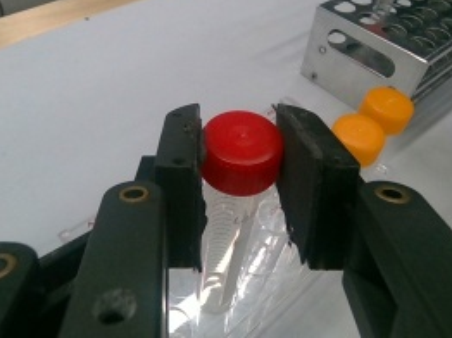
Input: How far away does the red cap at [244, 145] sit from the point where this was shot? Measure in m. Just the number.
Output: 0.097
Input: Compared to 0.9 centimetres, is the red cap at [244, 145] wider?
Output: yes
